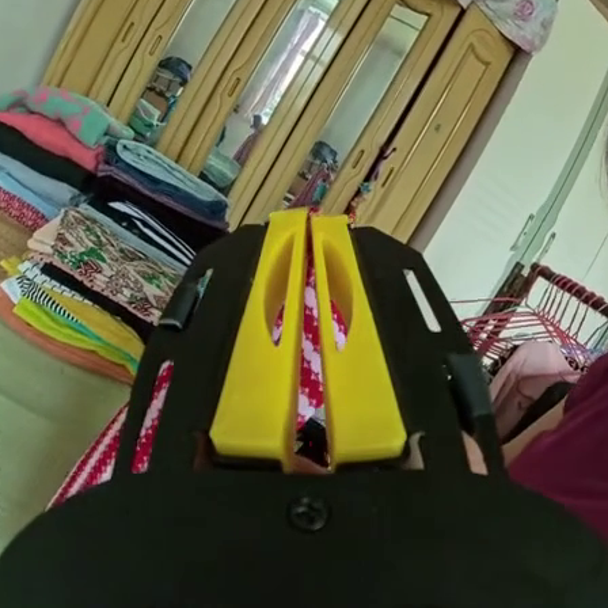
Operator: Find which of the surface at [448, 31] and the surface at [451, 272] lies farther from the camera. Return JSON.
Robot: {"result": "surface at [451, 272]"}
Operator: Please report the distance between the lens and the surface at [259, 109]. [centimeters] Return JSON.
Robot: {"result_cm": 207}
Operator: Which is the more faraway one, the surface at [485, 126] or the surface at [482, 280]? Return JSON.
Robot: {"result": "surface at [482, 280]"}
Operator: How long would a straight line from the surface at [485, 126] to the surface at [448, 31] be? [centimeters] Return JSON.
Robot: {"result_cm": 67}
